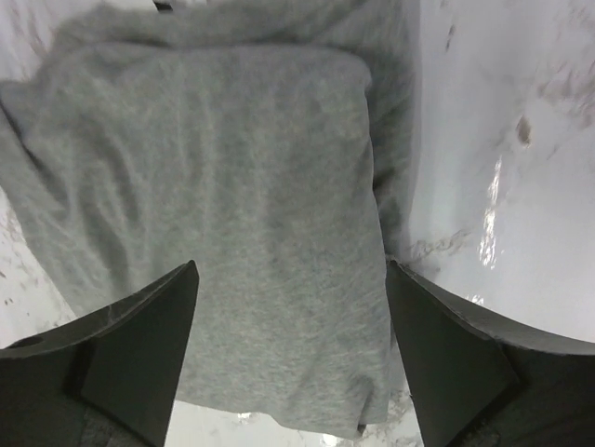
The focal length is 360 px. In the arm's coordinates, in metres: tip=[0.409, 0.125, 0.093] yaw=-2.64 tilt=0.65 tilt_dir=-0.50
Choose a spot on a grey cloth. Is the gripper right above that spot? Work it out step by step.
Grey cloth: pixel (230, 137)
Where the gripper would land: (324, 237)
Gap right in the image ≈ -0.050 m
Gap up in the image ≈ 0.050 m
Image right, in the arm's axes = (cos(yaw), sin(yaw)) = (cos(-2.64), sin(-2.64)) = (-0.877, -0.481)
Image up, in the arm's axes = (-sin(yaw), cos(yaw)) = (0.481, -0.877)
Move = gap right * image right + gap up * image up = -0.050 * (-0.877, -0.481) + 0.050 * (0.481, -0.877) = (0.068, -0.020) m
New position = tip + move = (0.409, 0.125) + (0.068, -0.020) = (0.477, 0.105) m
Distance to move = sqrt(0.068^2 + (-0.020)^2) = 0.071 m
Lined up (within 0.02 m)? 0.071 >= 0.02, so no
